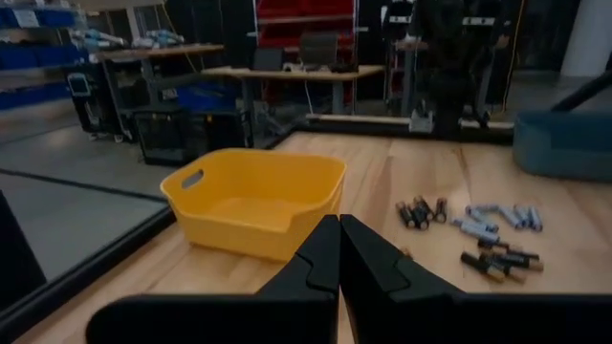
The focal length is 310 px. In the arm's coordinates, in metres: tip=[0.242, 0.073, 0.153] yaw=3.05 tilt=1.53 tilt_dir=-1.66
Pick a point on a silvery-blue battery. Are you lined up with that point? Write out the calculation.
Silvery-blue battery: pixel (507, 211)
Where the gripper would land if it went straight down: below the picture
Error right in the picture ~ 0.245 m
Error up in the picture ~ 0.264 m
Picture right, in the arm's axes = (cos(yaw), sin(yaw)) = (cos(3.05), sin(3.05)) = (-0.996, 0.091)
Picture up, in the arm's axes = (-sin(yaw), cos(yaw)) = (-0.091, -0.996)
Move = error right * picture right + error up * picture up = 0.245 * (-0.996, 0.091) + 0.264 * (-0.091, -0.996) = (-0.268, -0.241) m
Target = tip + move = (0.242, 0.073) + (-0.268, -0.241) = (-0.026, -0.168) m
Length of the move = sqrt((-0.268)**2 + (-0.241)**2) = 0.360 m
Lined up (within 0.02 m)? 0.360 >= 0.02, so no
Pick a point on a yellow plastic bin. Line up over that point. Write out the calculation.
Yellow plastic bin: pixel (255, 204)
Where the gripper would land if it went straight down: below the picture
Error right in the picture ~ -0.094 m
Error up in the picture ~ 0.309 m
Picture right, in the arm's axes = (cos(yaw), sin(yaw)) = (cos(3.05), sin(3.05)) = (-0.996, 0.091)
Picture up, in the arm's axes = (-sin(yaw), cos(yaw)) = (-0.091, -0.996)
Move = error right * picture right + error up * picture up = -0.094 * (-0.996, 0.091) + 0.309 * (-0.091, -0.996) = (0.066, -0.316) m
Target = tip + move = (0.242, 0.073) + (0.066, -0.316) = (0.308, -0.243) m
Length of the move = sqrt(0.066**2 + (-0.316)**2) = 0.323 m
Lined up before the move (within 0.02 m)? 0.323 >= 0.02, so no
